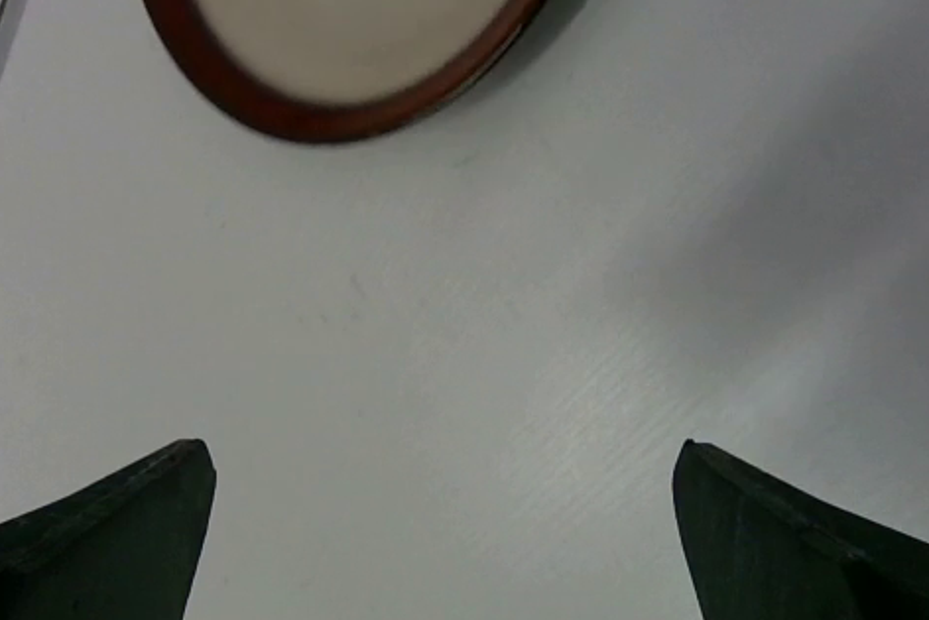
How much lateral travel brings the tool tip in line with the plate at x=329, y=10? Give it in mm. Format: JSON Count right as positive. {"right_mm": -42}
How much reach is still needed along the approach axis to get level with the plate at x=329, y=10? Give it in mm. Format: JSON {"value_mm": 202}
